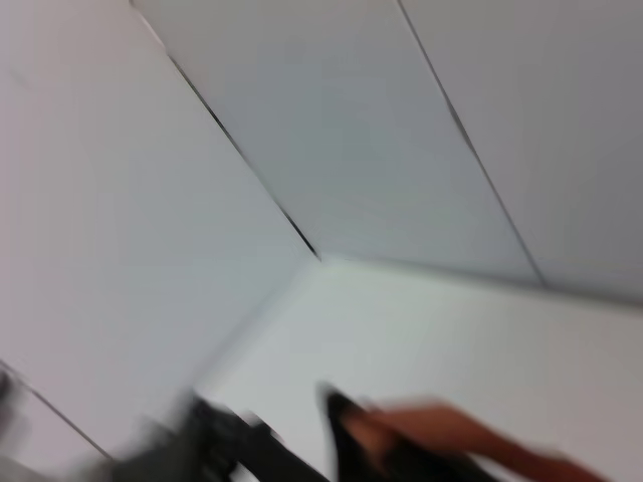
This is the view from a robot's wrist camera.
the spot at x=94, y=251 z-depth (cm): 78.2
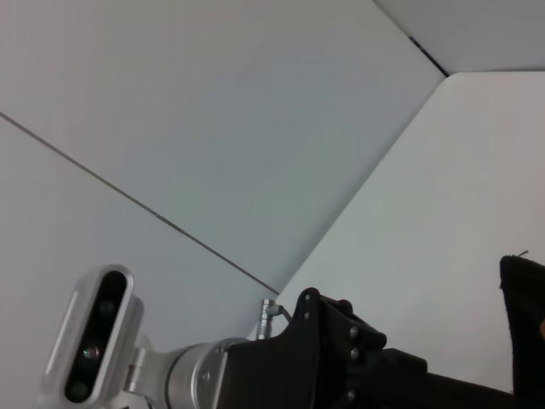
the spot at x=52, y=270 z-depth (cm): 67.0
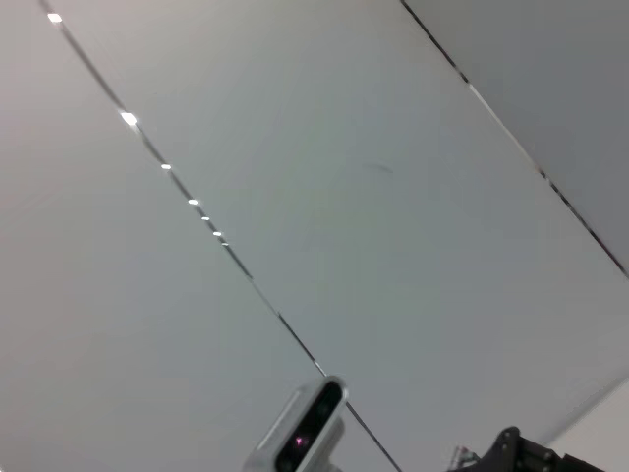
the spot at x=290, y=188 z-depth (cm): 82.2
